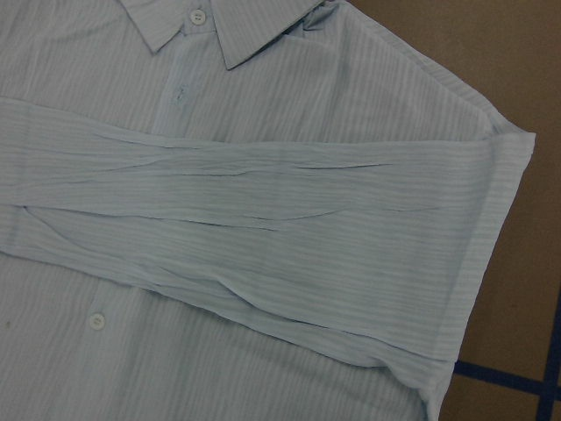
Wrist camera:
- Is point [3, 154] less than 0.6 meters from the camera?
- Yes.
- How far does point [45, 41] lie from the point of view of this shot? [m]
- About 0.345 meters.
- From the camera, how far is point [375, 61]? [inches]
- About 12.7 inches.
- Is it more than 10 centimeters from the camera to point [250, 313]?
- Yes.
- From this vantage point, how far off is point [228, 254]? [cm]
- About 31.0 centimeters.
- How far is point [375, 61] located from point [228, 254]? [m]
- About 0.191 meters.
